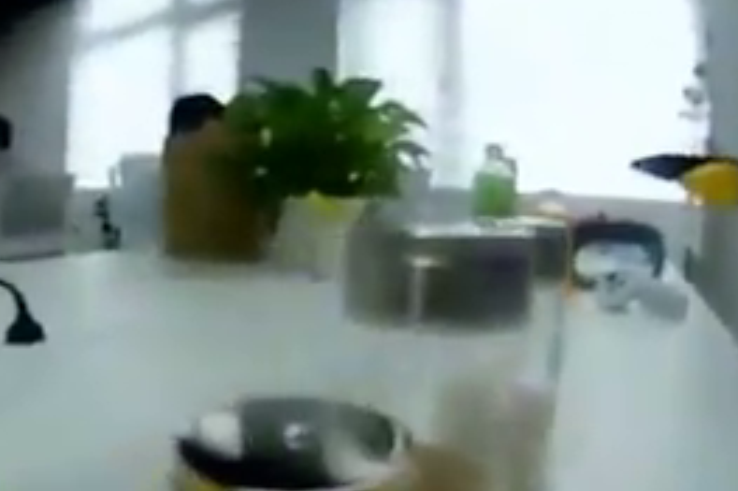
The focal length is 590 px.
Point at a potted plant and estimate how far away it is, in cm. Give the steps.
Pixel: (321, 144)
Edge pixels: (263, 211), (371, 78)
Span in the image = sqrt((371 - 263)**2 + (211 - 78)**2) = 171 px
True span ~ 30.9 cm
Distance = focal length * true span / span in the image = 590 * 30.9 / 171 = 106.6 cm
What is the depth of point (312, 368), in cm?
43.9
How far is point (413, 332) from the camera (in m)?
0.151
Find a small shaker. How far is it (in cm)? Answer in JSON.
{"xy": [290, 486], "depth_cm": 8.3}
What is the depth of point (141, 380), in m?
0.397
